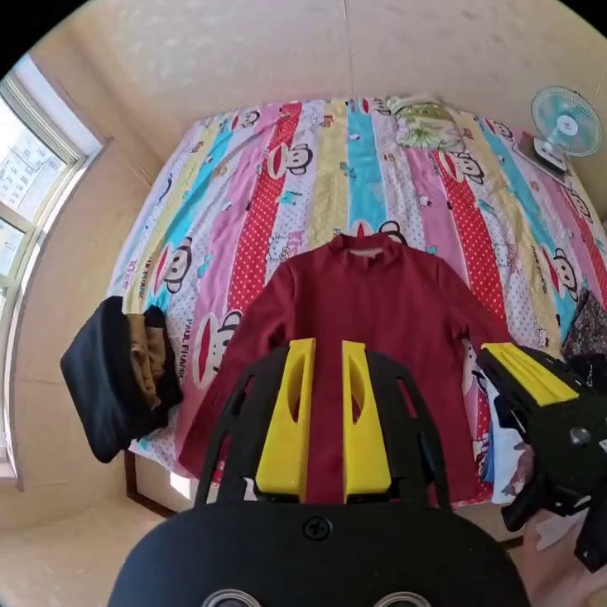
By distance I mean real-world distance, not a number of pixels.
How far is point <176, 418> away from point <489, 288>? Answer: ~970 millimetres
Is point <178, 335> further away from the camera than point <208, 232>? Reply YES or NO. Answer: NO
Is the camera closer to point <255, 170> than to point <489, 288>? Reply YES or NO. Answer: NO
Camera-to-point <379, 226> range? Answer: ~660 millimetres
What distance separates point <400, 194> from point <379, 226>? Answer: ~178 millimetres
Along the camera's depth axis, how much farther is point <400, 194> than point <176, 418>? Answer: ~142 millimetres
